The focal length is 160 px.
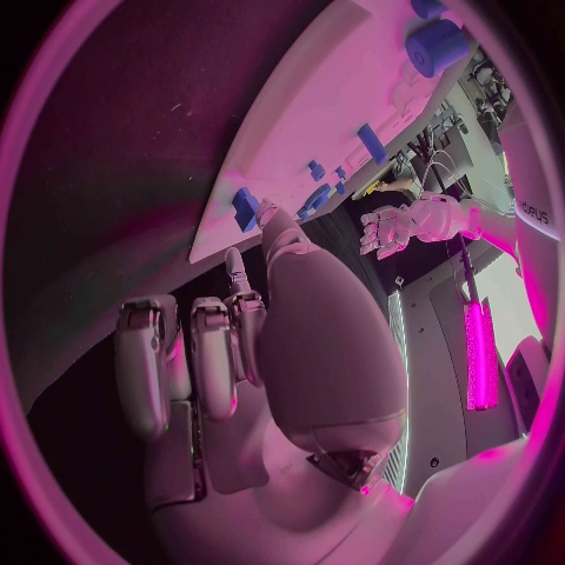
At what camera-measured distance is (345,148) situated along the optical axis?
0.15 metres

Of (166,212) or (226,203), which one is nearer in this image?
(166,212)

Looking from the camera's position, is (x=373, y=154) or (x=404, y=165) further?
(x=404, y=165)

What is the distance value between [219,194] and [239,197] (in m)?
0.02

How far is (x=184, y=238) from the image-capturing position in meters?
0.13

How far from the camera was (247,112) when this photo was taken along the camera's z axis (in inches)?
2.86

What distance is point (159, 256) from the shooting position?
0.393 feet

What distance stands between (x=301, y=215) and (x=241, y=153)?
241 millimetres

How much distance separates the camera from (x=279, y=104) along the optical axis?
63 mm

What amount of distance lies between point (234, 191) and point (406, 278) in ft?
9.28

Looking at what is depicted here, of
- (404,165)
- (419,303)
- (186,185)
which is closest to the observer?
(186,185)

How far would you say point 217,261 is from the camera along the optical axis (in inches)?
9.59

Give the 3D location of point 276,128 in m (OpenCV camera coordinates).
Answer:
(-0.001, -0.068, 0.073)

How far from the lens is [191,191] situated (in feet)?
0.31

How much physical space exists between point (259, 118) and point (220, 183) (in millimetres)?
47

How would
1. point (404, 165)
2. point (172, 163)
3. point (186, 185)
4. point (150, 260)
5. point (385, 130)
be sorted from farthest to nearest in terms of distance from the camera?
point (404, 165) > point (385, 130) > point (150, 260) > point (186, 185) > point (172, 163)

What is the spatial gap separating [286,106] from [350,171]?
31.4 centimetres

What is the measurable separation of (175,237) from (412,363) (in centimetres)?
195.8

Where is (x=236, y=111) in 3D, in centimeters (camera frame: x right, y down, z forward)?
(-2.4, -7.7, 6.8)

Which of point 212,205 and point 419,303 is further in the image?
point 419,303

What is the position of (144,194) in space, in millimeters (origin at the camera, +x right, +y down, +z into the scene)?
(-77, -40, 66)

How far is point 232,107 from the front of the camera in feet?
0.21

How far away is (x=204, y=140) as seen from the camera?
0.07 m
